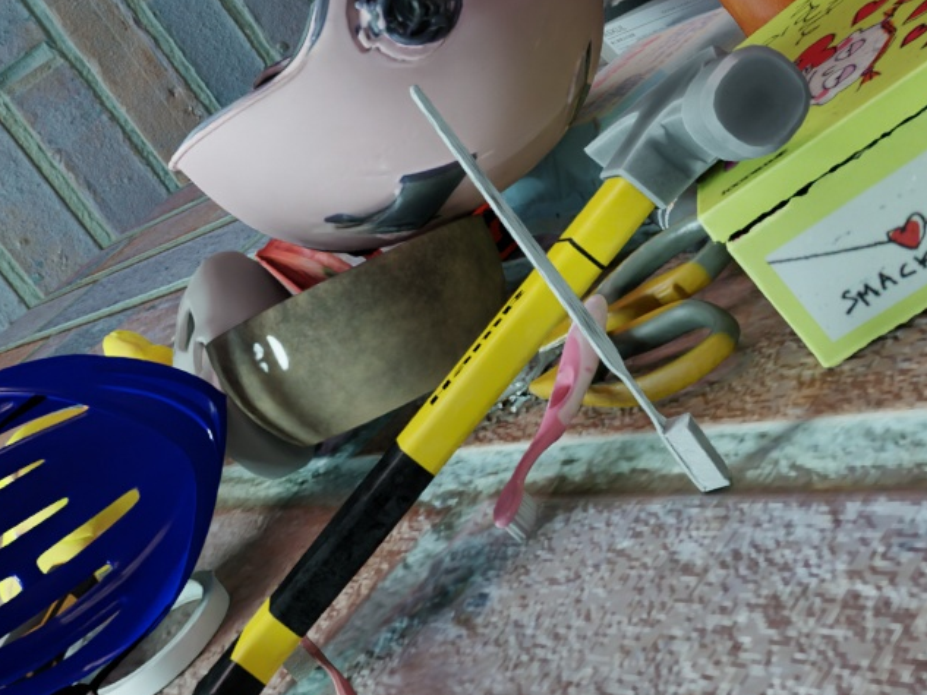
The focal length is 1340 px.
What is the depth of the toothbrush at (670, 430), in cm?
43.9
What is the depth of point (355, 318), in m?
0.673
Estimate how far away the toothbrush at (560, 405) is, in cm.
56.7
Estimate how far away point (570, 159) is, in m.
0.768
